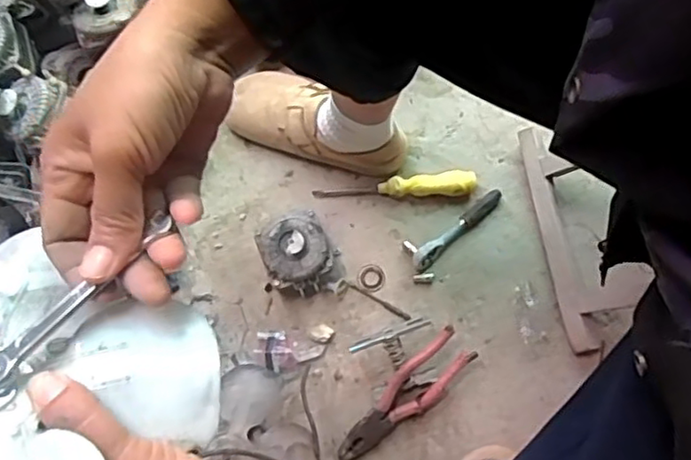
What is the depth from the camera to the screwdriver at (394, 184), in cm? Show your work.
Edges: (312, 191), (475, 189)
Real size across the view: about 21.3 cm
Size in the image = sqrt((475 - 312)^2 + (191 - 189)^2) = 163 px
Focal length: about 640 px
Depth = focal length * real size / size in the image = 640 * 21.3 / 163 = 83.6 cm
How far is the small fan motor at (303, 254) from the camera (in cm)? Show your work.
Edges: (289, 213), (307, 296)
Real size across the view: about 10.4 cm
Size in the image = sqrt((307 - 289)^2 + (296 - 213)^2) = 85 px
Depth = focal length * real size / size in the image = 640 * 10.4 / 85 = 78.3 cm
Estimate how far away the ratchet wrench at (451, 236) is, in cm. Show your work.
Edges: (405, 252), (502, 194)
Real size across the view: about 14.4 cm
Size in the image = sqrt((502 - 405)^2 + (252 - 194)^2) = 113 px
Depth = focal length * real size / size in the image = 640 * 14.4 / 113 = 81.6 cm
